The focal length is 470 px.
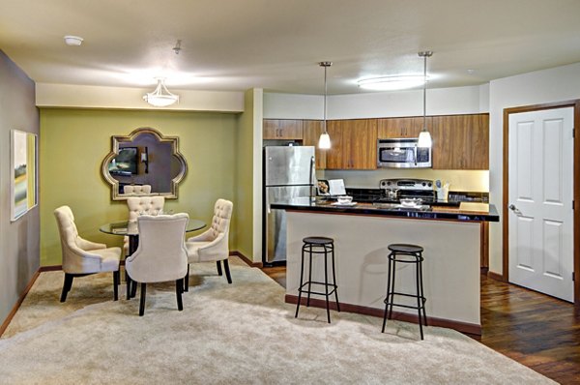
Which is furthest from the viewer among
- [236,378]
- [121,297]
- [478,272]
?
[121,297]

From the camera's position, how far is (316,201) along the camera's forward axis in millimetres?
5125

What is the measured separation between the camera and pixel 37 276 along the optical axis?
585cm

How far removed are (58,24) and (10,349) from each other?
96.1 inches

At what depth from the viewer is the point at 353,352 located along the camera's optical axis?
11.4ft

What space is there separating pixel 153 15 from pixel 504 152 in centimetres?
436

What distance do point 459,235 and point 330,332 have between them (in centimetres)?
136

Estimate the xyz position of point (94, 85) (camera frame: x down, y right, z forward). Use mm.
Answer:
(-1376, -2522, 5992)

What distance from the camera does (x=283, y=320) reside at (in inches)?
165

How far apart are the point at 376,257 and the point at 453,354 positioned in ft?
3.66

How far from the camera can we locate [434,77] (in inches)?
219

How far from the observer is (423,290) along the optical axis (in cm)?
408

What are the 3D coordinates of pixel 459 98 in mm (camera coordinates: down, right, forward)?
(-1262, 2272, 6230)

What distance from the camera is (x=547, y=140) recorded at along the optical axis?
5086 mm

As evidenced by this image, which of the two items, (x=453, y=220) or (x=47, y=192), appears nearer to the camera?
(x=453, y=220)

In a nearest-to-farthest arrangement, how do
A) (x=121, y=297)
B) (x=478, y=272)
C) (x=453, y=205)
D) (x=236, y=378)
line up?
(x=236, y=378) → (x=478, y=272) → (x=121, y=297) → (x=453, y=205)

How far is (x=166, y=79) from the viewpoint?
558 cm

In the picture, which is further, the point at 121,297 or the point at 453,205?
the point at 453,205

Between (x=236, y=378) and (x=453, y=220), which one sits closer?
(x=236, y=378)

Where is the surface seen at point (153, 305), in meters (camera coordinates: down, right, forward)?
(1.12, -1.36, 4.63)

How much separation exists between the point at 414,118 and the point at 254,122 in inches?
87.5

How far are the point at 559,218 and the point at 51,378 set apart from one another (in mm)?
4927

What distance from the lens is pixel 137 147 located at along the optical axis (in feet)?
21.6
